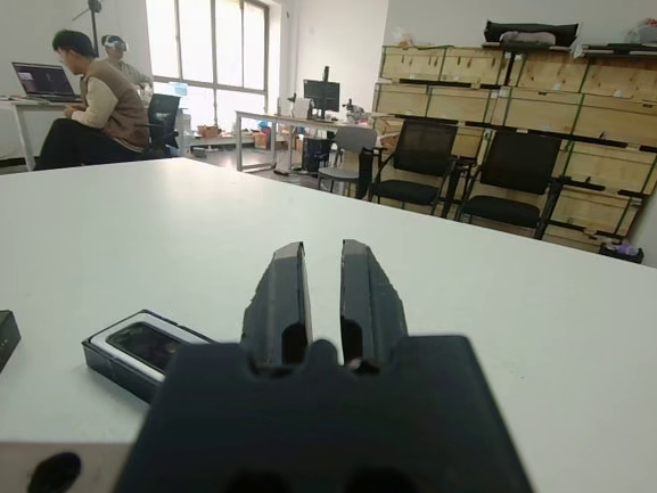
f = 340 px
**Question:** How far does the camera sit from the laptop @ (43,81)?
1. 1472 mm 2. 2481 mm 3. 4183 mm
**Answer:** 2

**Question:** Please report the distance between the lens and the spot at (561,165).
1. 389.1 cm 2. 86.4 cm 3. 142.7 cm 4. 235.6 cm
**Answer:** 4

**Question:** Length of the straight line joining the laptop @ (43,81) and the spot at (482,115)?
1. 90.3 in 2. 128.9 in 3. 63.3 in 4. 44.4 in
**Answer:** 2

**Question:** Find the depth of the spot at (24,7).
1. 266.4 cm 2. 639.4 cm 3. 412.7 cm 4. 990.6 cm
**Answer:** 1

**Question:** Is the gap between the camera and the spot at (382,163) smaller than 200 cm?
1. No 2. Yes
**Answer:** 1

